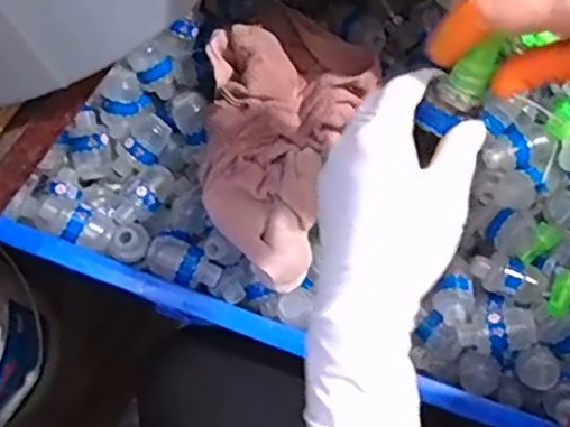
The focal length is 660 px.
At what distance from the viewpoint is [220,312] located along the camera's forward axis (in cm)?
48.5

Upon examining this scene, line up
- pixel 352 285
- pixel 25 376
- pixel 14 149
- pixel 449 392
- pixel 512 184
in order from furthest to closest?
pixel 25 376 > pixel 512 184 > pixel 449 392 > pixel 14 149 > pixel 352 285

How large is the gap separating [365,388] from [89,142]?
353mm

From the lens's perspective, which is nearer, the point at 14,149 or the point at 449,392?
the point at 14,149

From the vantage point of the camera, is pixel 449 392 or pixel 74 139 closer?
pixel 449 392

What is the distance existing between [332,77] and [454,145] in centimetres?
22.0

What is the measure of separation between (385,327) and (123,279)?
25.3 centimetres

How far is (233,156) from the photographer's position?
51.0cm

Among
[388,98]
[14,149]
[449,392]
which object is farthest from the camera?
[449,392]

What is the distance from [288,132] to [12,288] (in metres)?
0.411

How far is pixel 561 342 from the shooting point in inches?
19.77

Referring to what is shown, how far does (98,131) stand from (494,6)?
35.9cm

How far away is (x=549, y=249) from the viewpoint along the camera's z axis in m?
0.516

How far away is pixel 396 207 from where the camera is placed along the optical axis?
0.296 metres

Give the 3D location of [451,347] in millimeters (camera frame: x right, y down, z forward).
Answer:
(130, 105, 524)

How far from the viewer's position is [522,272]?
1.677ft

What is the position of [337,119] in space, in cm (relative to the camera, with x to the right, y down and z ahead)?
(4.0, -7.3, 50.6)

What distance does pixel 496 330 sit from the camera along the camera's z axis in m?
0.486

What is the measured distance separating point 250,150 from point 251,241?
0.077 meters

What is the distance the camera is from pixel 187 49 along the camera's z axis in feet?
1.873

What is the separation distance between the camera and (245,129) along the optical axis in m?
0.517

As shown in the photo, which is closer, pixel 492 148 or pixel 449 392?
pixel 449 392

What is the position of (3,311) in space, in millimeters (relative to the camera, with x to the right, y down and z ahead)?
(-292, 101, 701)
